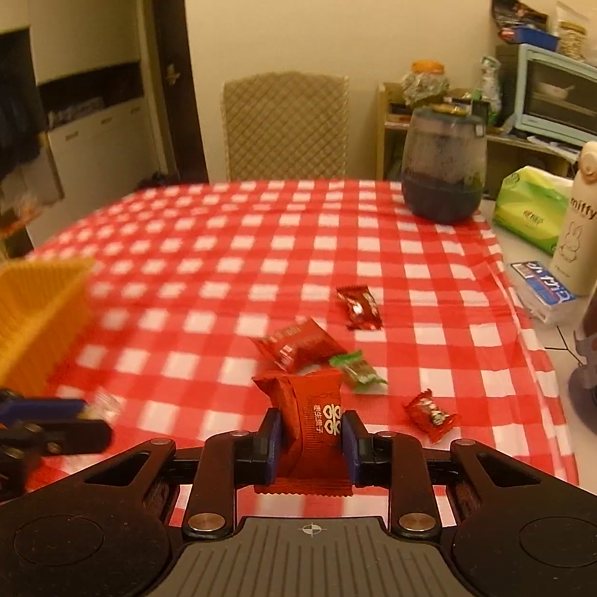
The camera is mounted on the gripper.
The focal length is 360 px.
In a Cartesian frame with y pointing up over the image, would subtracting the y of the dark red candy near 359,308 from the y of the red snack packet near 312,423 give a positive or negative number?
negative
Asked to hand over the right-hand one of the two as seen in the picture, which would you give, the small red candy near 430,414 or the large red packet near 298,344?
the small red candy
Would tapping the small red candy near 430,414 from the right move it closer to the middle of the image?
yes
